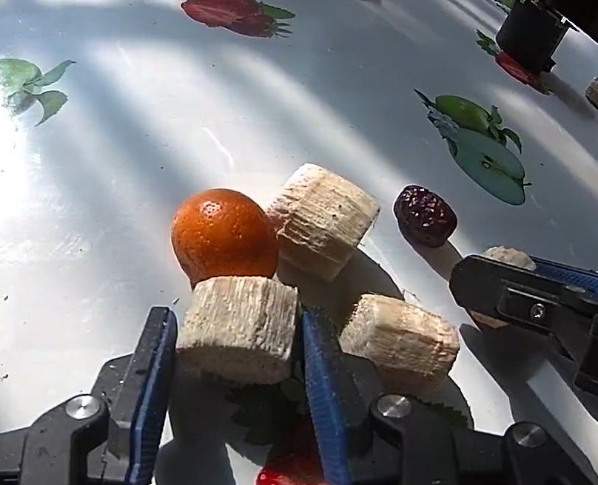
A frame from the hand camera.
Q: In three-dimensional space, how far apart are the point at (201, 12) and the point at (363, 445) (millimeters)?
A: 252 mm
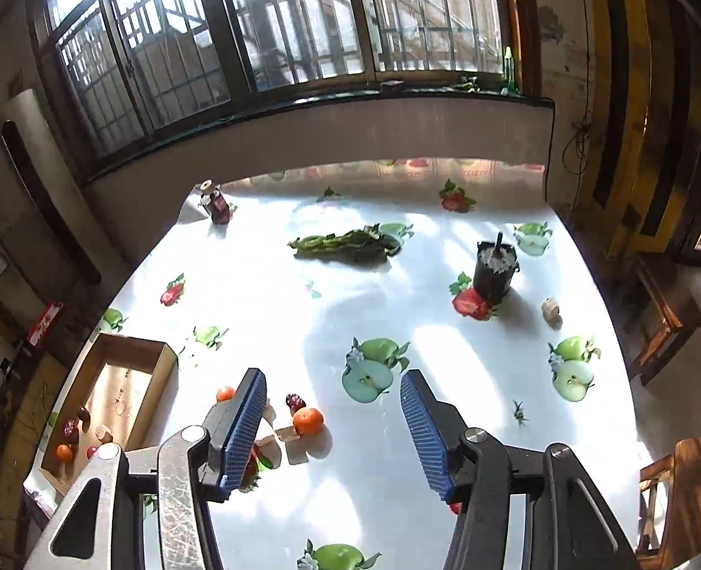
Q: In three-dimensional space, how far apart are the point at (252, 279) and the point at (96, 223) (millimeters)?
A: 1866 mm
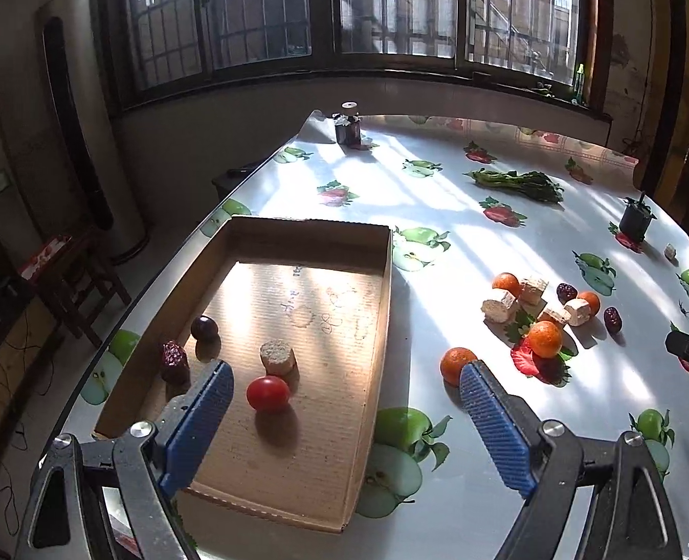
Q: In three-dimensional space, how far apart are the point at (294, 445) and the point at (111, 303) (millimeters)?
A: 1661 mm
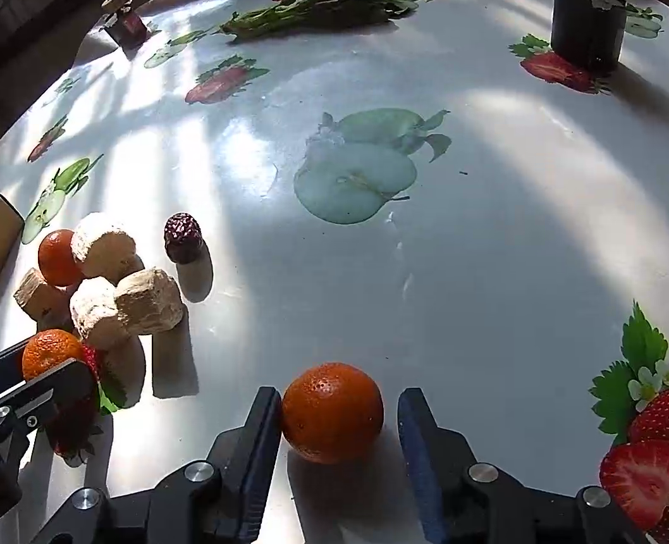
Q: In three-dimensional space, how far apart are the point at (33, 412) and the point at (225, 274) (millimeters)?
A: 106 mm
